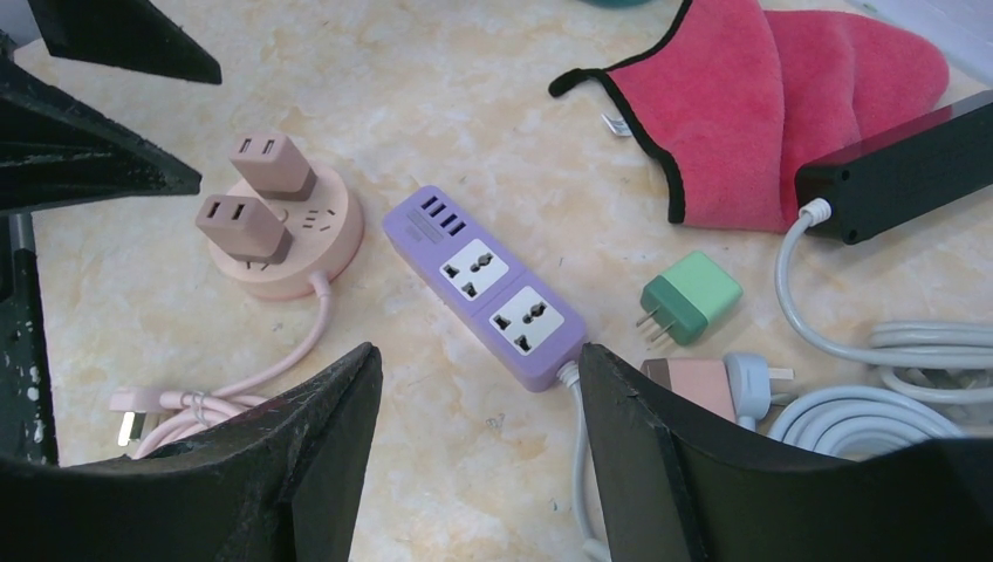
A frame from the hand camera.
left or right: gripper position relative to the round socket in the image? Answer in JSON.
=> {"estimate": "right"}
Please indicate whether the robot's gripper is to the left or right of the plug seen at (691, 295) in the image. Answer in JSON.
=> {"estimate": "left"}
